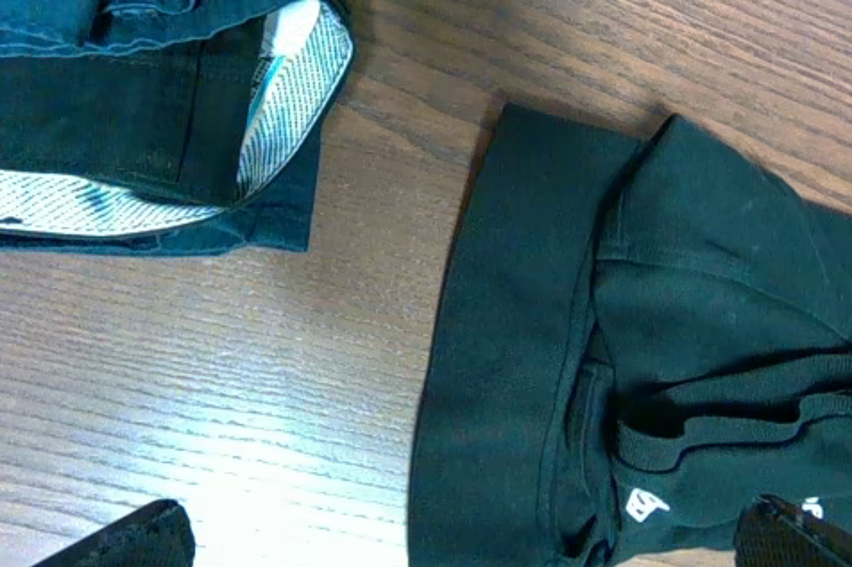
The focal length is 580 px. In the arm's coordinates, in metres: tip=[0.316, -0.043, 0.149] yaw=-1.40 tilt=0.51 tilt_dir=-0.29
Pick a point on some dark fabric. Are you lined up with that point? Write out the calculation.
Dark fabric: at (129, 122)
Spot straight below the gripper: (375, 398)
Offset right in the image ≈ -0.077 m
Offset up in the image ≈ 0.089 m
Image right, in the arm's axes = (cos(yaw), sin(yaw)) = (cos(-1.40), sin(-1.40)) = (0.170, -0.985)
Image up, in the arm's axes = (-sin(yaw), cos(yaw)) = (0.985, 0.170)
Move = offset right × image right + offset up × image up = -0.077 × (0.170, -0.985) + 0.089 × (0.985, 0.170) = (0.075, 0.091) m
Goal = tip + move = (0.316, -0.043) + (0.075, 0.091) = (0.391, 0.048) m
Distance to move = √(0.075² + 0.091²) = 0.118 m
Lined up (within 0.02 m)? 0.118 ≥ 0.02, so no
